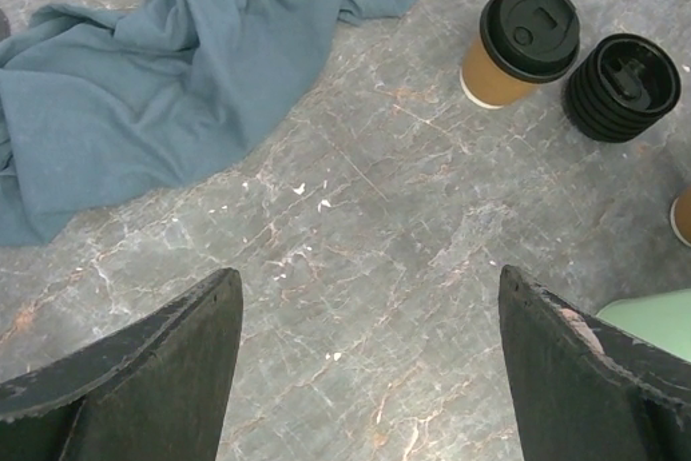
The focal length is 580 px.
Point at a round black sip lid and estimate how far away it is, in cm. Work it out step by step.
Location: (529, 18)
Opposite edges: (481, 34), (578, 34)
Span in pixels = 578 − 481 = 97 px
True span ≈ 8.0 cm
Distance = focal length × true span / span in pixels = 580 × 8.0 / 97 = 47.8 cm
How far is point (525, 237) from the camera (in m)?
0.54
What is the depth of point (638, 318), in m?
0.47
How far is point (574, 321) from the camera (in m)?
0.10
